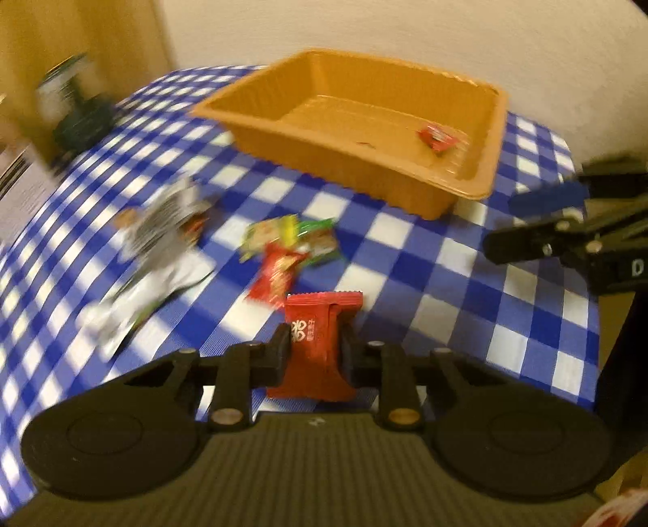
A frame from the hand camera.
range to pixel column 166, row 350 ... 0.188m
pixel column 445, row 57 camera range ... 0.340m
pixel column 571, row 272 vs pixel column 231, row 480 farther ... pixel column 571, row 272
